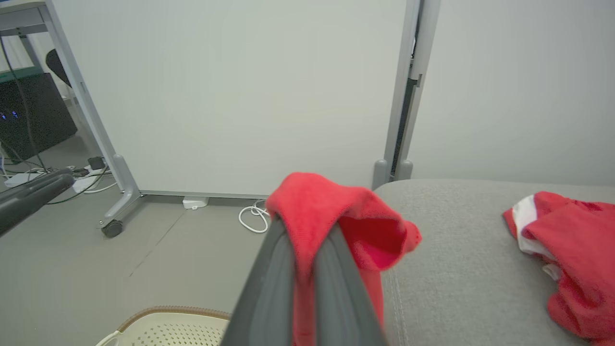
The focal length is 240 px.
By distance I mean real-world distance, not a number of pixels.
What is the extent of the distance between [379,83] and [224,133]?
0.498 m

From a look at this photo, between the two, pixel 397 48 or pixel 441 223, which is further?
pixel 397 48

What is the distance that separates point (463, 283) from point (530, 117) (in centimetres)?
63.3

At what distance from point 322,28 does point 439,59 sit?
0.303 m

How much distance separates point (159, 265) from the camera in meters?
0.720

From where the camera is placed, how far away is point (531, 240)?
267 millimetres

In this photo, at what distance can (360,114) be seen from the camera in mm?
686

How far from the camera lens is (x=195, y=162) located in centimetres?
84.0

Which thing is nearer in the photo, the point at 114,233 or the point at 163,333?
the point at 163,333

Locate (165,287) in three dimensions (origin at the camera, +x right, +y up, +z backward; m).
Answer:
(-0.400, -0.330, -0.656)

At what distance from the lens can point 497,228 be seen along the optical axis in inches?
12.78

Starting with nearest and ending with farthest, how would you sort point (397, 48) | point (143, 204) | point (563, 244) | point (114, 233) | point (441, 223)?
1. point (563, 244)
2. point (441, 223)
3. point (397, 48)
4. point (114, 233)
5. point (143, 204)

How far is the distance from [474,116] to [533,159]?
0.255 meters

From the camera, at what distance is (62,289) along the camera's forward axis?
65.1 cm

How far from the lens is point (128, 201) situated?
2.935 ft

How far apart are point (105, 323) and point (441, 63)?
1.080 m

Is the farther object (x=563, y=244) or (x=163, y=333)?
(x=163, y=333)

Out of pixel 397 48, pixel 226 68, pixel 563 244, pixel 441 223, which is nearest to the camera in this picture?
pixel 563 244

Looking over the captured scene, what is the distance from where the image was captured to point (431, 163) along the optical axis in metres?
0.740

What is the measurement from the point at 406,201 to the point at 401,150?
367 mm

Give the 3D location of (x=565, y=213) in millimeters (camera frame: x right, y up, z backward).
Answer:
(309, -50, -263)

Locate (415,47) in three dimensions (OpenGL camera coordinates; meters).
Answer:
(0.275, 0.313, -0.583)

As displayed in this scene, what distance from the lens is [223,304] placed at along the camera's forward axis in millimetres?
614
